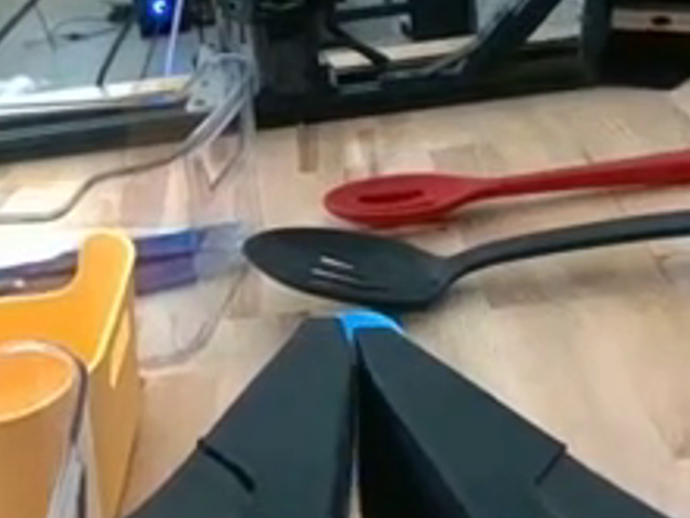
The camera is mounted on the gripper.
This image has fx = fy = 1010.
Report the depth value at the spot at x=622, y=326. Use inches. Roughly is fine. Digits only.
18
Does the spot at x=160, y=129 fall at a range of less than 41 inches from the camera? (Y/N)
Y
What's the straight distance from the spot at x=479, y=513 over to the spot at x=622, y=326? Use inches. Roughly is fine. Digits only.
16
How far away does the spot at x=679, y=369 sit from the point where this was shot? Use inches. Roughly is fine. Digits only.
17
What distance separates the spot at x=176, y=301 from the camera? Use inches. Roughly is fine. Digits only.
20
nearer the camera? the spot at x=310, y=129 or the spot at x=479, y=513
spot at x=479, y=513
